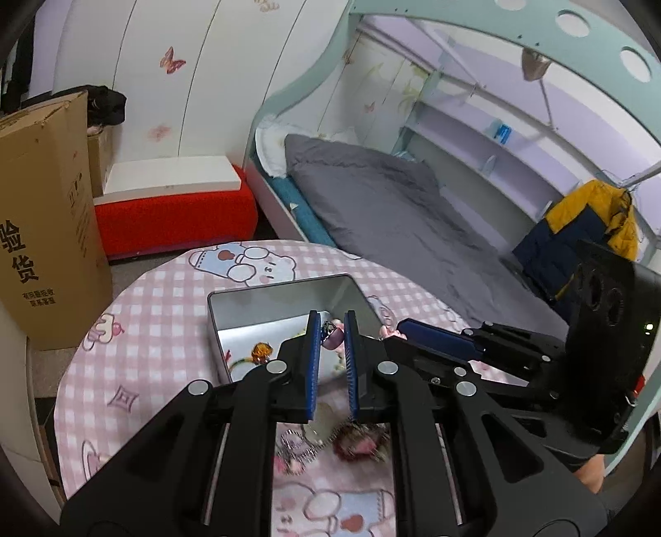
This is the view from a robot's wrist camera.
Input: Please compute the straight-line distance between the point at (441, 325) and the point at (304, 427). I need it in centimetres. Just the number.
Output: 25.8
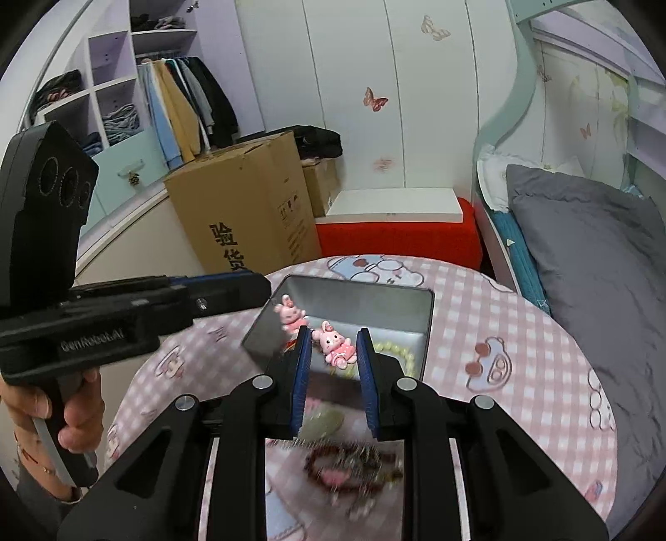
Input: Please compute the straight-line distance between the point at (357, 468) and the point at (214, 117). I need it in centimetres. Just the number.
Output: 139.6
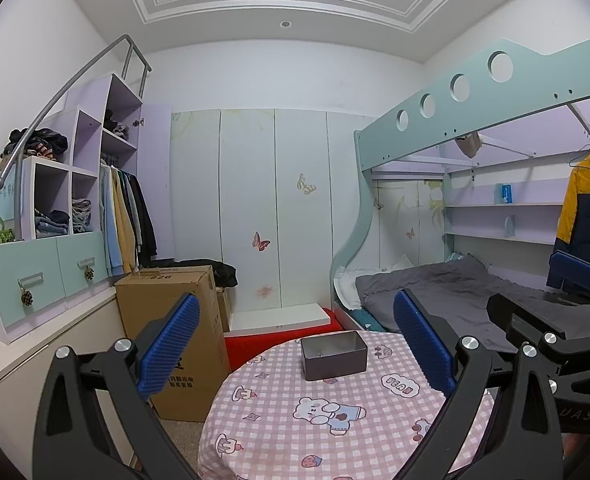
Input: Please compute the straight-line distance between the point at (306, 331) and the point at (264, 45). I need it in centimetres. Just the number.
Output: 219.0
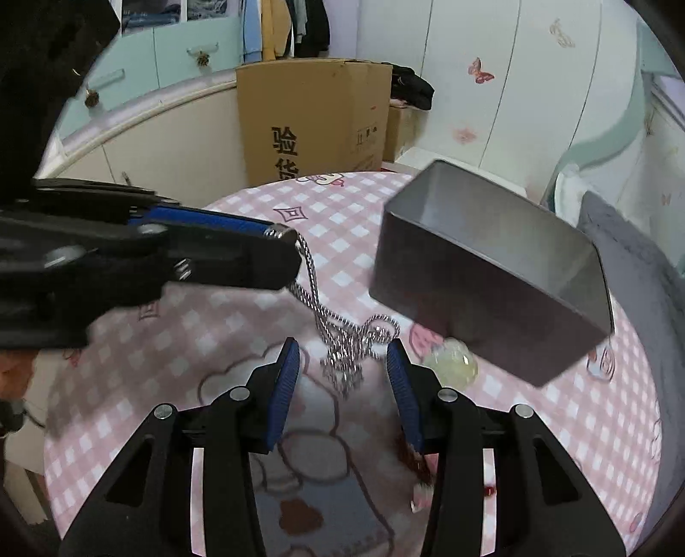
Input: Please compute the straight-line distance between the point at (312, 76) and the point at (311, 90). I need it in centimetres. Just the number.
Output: 4.5
